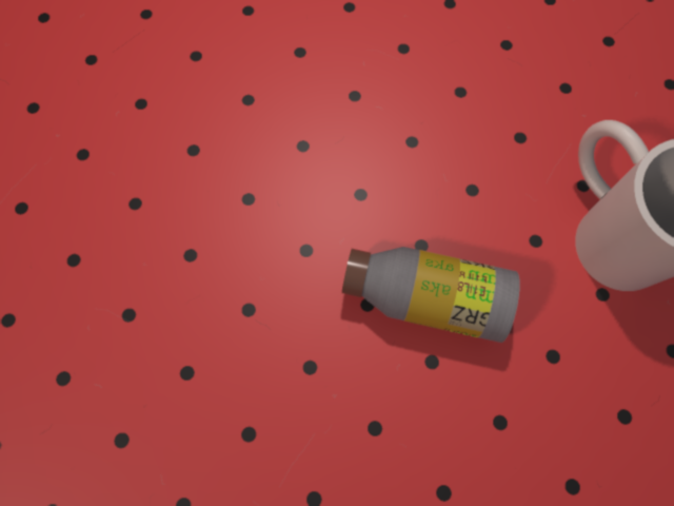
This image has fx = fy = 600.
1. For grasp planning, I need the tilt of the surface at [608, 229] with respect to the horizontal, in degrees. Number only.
88
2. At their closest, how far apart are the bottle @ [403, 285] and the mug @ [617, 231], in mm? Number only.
56
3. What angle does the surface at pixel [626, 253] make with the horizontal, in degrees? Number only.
88
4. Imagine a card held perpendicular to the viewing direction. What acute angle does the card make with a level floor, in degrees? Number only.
17
